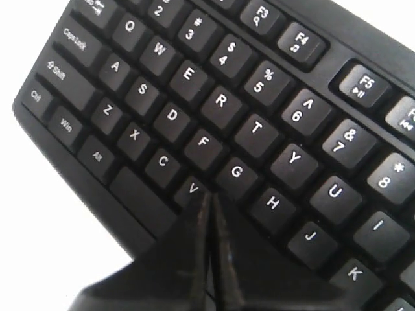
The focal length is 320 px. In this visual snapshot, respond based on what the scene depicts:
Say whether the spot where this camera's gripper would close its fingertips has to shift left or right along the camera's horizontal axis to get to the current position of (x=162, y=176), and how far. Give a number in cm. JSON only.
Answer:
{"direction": "left", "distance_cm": 2.2}

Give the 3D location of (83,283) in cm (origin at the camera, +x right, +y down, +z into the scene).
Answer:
(-7.0, 8.0, 18.2)

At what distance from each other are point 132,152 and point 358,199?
97 millimetres

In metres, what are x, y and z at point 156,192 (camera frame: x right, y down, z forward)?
(-0.023, 0.023, 0.148)

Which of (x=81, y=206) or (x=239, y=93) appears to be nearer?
(x=239, y=93)

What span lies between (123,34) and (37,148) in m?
0.091

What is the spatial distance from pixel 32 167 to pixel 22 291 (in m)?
0.078

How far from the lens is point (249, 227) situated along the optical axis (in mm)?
90

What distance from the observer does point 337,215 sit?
12.0 cm

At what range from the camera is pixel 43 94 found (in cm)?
17.0

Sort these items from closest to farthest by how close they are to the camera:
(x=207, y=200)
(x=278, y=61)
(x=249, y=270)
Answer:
(x=249, y=270) → (x=207, y=200) → (x=278, y=61)

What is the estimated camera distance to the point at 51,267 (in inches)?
7.49

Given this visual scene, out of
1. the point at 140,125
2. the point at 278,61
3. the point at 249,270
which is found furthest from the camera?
the point at 140,125

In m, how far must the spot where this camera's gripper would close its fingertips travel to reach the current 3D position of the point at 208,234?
0.024

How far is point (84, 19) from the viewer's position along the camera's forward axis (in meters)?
0.161

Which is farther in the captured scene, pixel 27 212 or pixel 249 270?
pixel 27 212

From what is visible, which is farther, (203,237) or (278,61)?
(278,61)

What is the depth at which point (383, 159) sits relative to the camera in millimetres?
115

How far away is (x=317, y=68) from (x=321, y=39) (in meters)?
0.011

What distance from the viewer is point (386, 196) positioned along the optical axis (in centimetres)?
11.4

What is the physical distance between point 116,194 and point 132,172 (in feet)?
0.051

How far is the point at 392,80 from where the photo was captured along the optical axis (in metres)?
0.116

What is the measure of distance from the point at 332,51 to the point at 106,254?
5.94 inches

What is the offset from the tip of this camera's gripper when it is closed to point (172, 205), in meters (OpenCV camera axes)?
(-0.017, -0.005, 0.026)

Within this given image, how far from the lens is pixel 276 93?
0.417 feet

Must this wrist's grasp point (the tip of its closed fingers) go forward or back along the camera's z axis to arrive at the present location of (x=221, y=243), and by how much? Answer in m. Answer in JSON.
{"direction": "back", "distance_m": 0.040}

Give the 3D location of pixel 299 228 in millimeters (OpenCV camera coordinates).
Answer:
(36, 34, 126)
